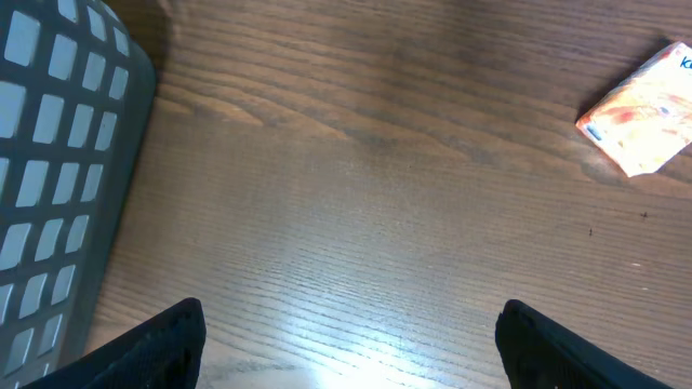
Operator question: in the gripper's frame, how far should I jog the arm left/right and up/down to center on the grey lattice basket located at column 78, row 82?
15.7 cm to the left, 4.2 cm up

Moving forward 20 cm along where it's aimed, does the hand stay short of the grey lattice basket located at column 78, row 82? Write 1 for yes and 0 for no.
0

